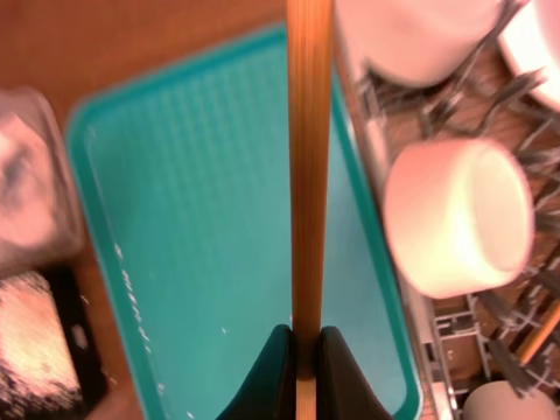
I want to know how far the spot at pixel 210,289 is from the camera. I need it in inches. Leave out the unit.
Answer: 16.1
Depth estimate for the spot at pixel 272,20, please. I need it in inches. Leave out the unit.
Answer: 14.5
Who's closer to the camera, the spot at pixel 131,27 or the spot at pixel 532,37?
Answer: spot at pixel 532,37
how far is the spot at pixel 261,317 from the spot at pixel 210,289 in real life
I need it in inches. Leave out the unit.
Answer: 2.5
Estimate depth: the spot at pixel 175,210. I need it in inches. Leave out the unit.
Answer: 16.2
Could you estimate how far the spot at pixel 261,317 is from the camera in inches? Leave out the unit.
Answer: 15.5
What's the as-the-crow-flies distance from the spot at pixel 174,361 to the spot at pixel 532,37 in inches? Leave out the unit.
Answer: 18.2
